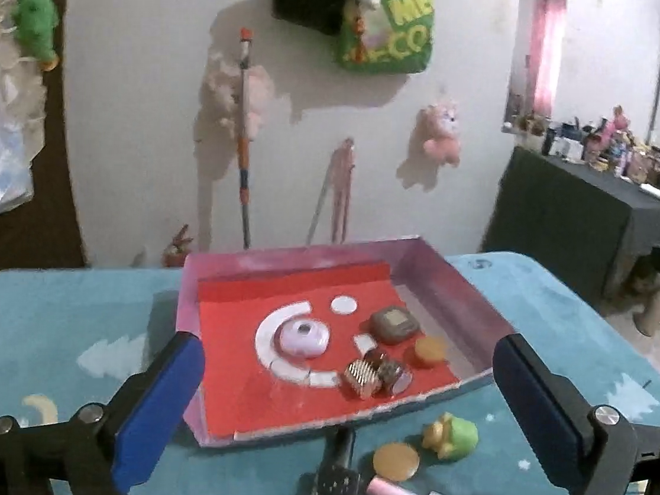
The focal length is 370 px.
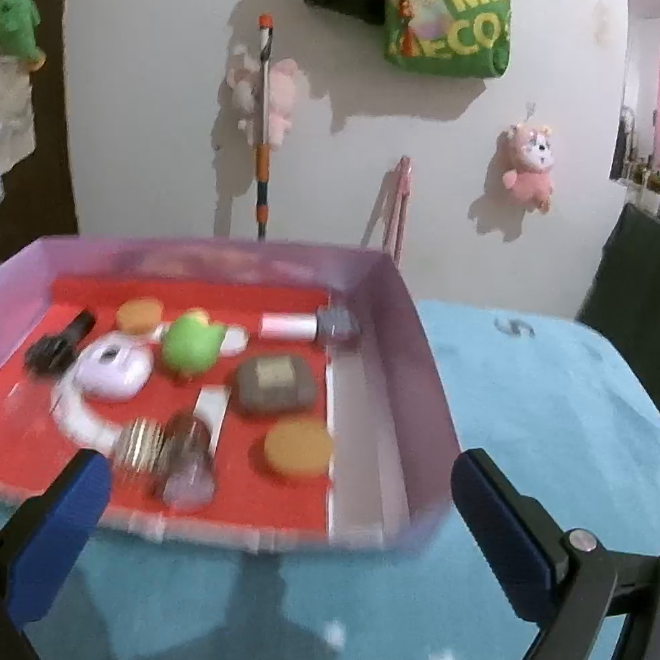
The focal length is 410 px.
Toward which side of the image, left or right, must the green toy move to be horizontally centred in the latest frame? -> Right.
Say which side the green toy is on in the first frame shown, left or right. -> Right.
